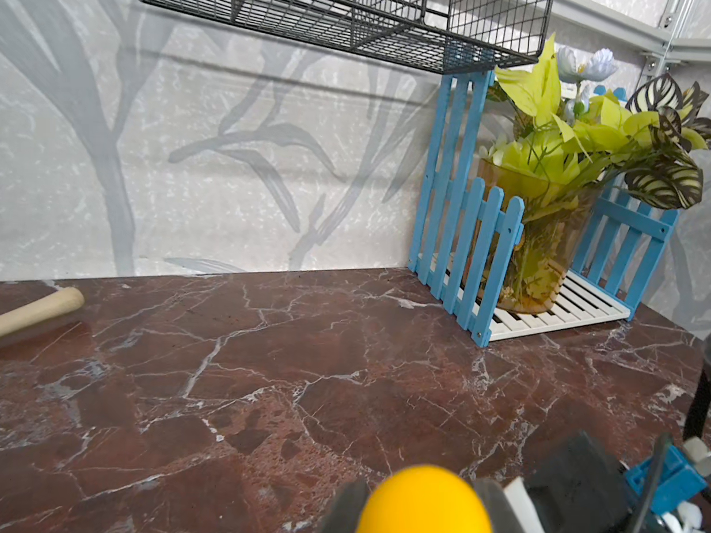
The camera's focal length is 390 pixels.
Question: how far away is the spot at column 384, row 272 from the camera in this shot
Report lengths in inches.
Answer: 23.2in.

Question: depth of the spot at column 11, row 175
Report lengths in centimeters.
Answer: 47.4cm.

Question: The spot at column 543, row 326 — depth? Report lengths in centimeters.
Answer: 47.4cm.

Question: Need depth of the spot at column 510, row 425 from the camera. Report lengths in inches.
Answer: 13.4in.

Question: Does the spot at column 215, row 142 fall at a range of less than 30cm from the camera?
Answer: No.

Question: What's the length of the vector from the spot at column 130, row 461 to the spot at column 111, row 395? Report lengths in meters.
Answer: 0.071m.

